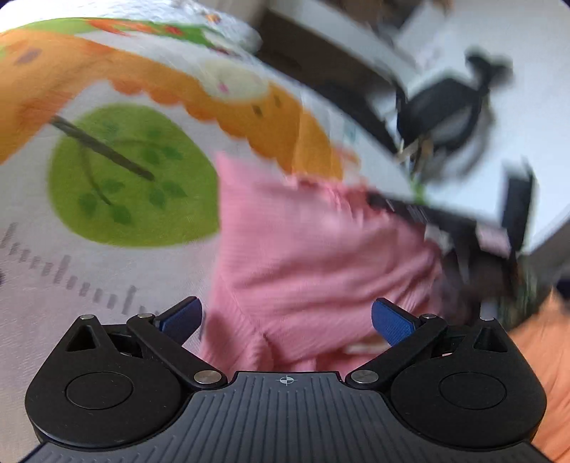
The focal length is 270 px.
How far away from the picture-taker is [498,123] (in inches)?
28.72

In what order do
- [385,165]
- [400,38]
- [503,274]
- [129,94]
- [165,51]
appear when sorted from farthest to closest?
[400,38]
[385,165]
[165,51]
[129,94]
[503,274]

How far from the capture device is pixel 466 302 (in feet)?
0.674

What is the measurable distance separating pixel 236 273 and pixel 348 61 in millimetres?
1819

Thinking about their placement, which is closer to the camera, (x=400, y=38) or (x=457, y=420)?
(x=457, y=420)

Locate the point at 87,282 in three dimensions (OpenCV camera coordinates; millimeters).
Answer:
(-120, 28, 128)

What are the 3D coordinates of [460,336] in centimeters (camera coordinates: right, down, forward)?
(6.2, 3.5, 7.6)

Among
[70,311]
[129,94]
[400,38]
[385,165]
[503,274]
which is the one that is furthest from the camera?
[400,38]

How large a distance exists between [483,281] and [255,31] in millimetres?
1222

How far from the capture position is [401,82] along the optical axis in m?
1.206

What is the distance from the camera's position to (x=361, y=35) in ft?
3.365

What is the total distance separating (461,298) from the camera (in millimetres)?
209

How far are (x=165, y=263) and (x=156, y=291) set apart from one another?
21mm

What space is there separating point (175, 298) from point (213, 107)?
0.213m

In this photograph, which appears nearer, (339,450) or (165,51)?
(339,450)

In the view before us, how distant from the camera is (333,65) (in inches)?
59.19

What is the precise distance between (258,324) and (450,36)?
5.569ft

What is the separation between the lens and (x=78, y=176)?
0.147 meters

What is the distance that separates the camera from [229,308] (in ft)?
0.520

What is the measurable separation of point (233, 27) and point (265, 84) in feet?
2.174

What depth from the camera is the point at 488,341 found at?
0.230 ft

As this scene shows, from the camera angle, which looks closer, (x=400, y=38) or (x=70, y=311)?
(x=70, y=311)

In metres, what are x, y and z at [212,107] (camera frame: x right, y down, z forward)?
(-0.083, -0.143, 0.264)
